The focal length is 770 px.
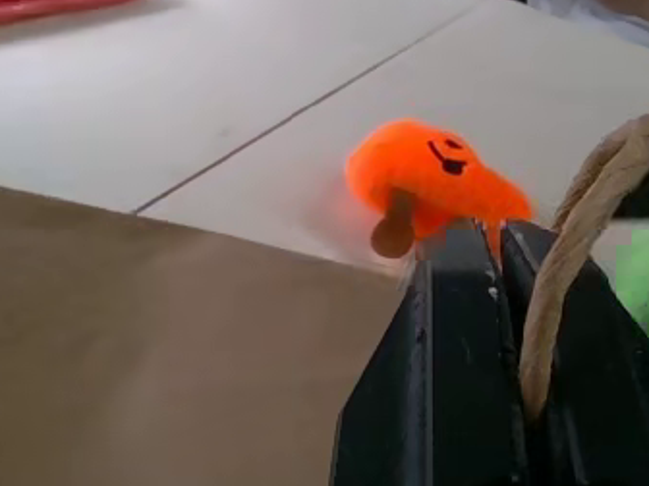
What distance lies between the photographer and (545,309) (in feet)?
0.214

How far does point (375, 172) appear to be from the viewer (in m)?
0.360

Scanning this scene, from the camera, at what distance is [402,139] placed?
14.32 inches

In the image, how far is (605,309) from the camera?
0.229ft

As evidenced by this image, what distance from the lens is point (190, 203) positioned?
0.382 meters

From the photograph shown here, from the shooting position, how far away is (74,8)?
1.828 ft

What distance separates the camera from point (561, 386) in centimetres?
6.2

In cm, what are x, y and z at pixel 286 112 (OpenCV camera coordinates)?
(-2.2, -8.0, 46.9)

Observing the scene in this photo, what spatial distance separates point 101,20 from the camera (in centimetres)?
55.9

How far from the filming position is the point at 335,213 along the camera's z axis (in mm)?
387

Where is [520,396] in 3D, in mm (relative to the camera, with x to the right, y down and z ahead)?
(16, 13, 63)

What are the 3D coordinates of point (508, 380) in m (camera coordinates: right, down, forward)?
(0.015, 0.011, 0.063)
